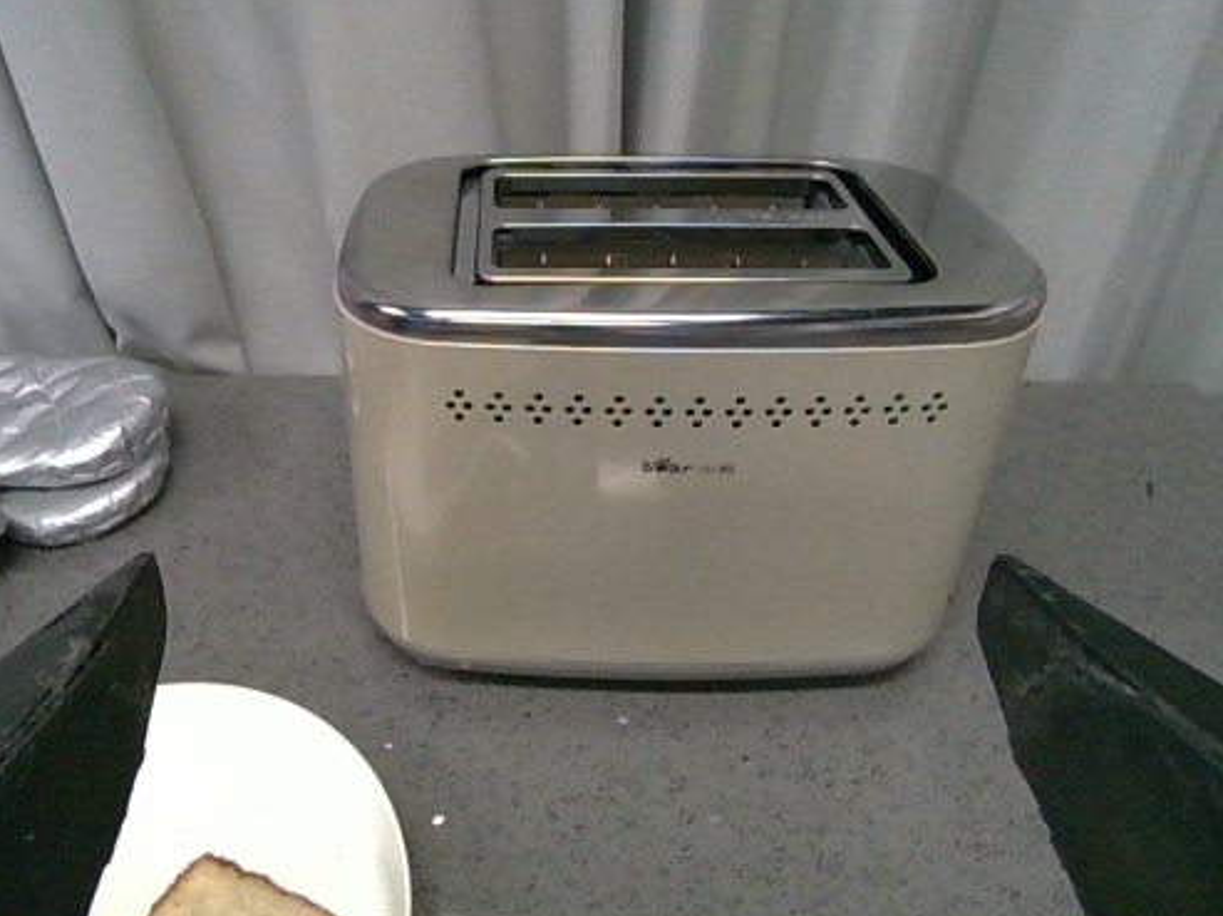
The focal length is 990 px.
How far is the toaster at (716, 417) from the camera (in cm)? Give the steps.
Actual size ≈ 23.0 cm
Opposite edges: (348, 417), (1005, 417)
Apparent size = 1005 − 348 = 657 px
Distance = focal length × actual size ÷ apparent size = 990 × 23.0 ÷ 657 = 34.7 cm
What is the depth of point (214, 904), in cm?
31.8
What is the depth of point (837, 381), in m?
0.324
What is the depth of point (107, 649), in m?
0.085
